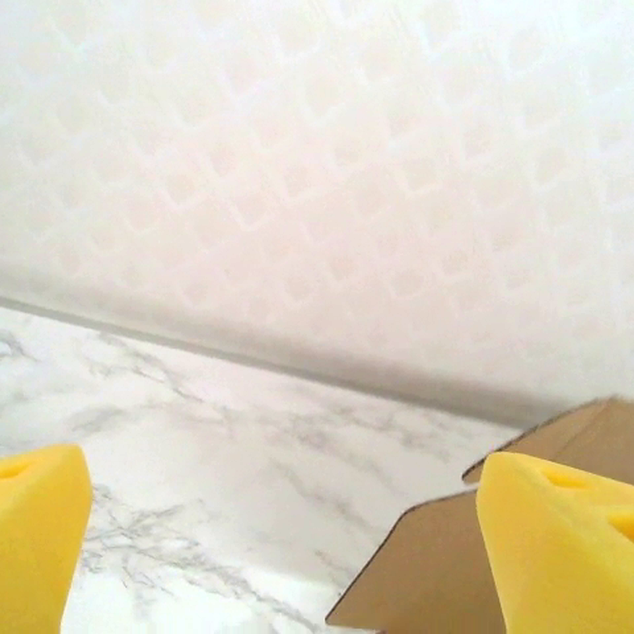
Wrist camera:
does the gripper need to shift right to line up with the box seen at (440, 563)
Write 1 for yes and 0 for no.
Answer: 1
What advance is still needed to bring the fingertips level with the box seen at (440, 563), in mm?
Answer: 83 mm.
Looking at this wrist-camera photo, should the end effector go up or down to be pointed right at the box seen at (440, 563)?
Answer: Down.
